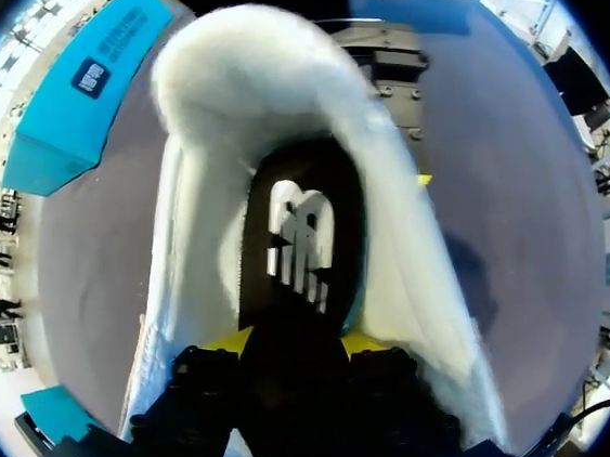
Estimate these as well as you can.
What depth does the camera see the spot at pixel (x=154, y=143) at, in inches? Maybe 6.9 inches.
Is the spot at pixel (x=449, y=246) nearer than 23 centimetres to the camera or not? Yes
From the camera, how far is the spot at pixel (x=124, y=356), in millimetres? About 150 millimetres.
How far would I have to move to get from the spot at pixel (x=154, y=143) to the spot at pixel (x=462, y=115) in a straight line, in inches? approx 10.7 inches
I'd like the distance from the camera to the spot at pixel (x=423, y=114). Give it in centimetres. About 13.9 centimetres from the camera.
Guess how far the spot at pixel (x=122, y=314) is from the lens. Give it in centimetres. The spot at pixel (x=122, y=314) sits about 15.6 centimetres away.
